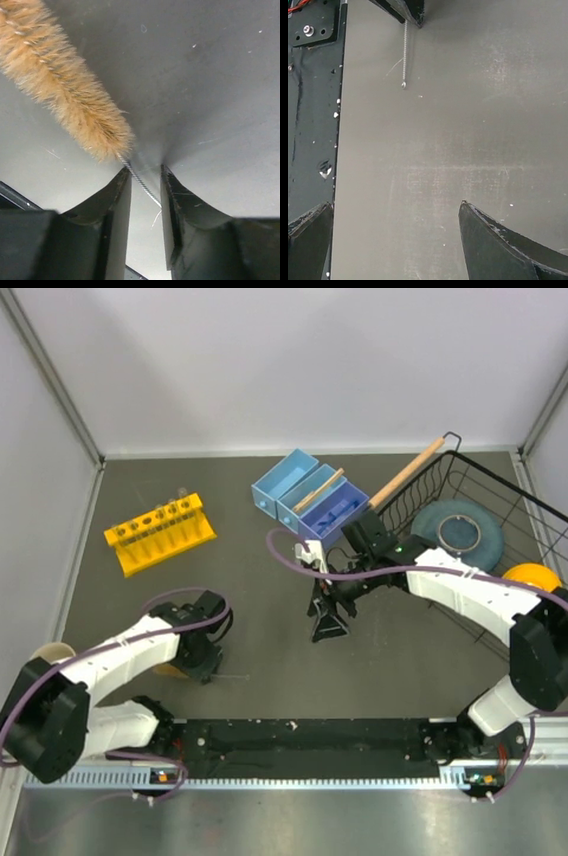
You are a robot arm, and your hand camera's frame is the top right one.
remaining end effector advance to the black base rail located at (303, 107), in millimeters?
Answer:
211 millimeters in the pointing direction.
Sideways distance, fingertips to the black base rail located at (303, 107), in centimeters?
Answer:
From here, 12.1 centimeters to the left.
